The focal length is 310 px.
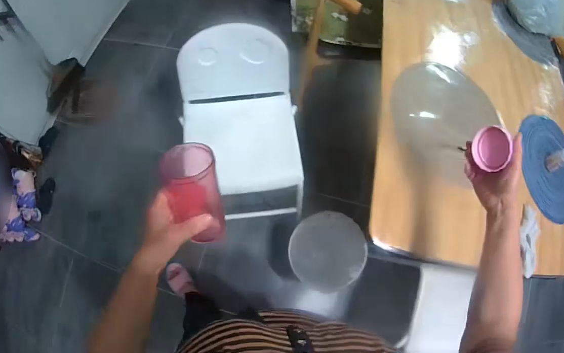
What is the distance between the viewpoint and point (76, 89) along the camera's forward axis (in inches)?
51.36

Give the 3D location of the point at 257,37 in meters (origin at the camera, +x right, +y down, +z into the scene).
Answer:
(-0.058, -0.347, 0.729)

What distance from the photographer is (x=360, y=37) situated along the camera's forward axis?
3.694 ft

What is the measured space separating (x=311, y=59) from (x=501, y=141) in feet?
2.634

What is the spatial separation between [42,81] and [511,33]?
191.7 cm

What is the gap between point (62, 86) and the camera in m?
1.171

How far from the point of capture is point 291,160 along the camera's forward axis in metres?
0.840

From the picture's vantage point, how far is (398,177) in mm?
630

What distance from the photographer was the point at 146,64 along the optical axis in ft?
4.801

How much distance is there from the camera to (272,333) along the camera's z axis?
0.312 meters

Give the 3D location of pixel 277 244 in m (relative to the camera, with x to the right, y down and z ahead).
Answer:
(-0.018, 0.268, 1.220)

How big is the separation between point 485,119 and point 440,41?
0.843ft

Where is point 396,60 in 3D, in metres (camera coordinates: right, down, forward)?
(0.295, -0.290, 0.720)

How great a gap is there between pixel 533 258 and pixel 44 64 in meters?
1.824

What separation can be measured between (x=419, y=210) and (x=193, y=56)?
0.642 m

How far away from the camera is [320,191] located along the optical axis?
1180 millimetres

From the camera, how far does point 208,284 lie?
1.178m

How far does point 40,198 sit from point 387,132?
4.966 feet
